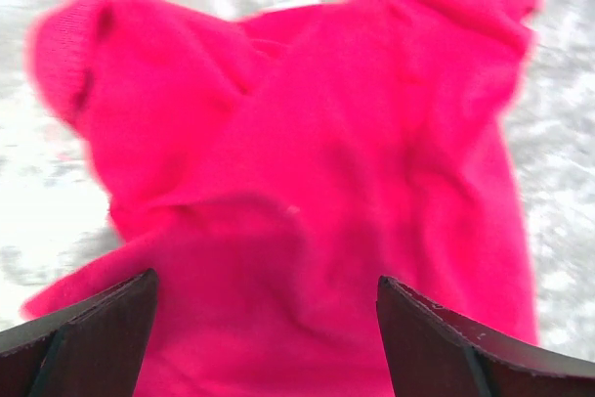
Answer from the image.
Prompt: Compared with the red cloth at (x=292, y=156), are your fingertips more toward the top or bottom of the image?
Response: Bottom

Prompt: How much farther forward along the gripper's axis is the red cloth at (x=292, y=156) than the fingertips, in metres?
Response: 0.04 metres

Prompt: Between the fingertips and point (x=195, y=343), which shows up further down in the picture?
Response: Point (x=195, y=343)

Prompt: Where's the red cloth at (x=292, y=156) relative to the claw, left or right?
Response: Right

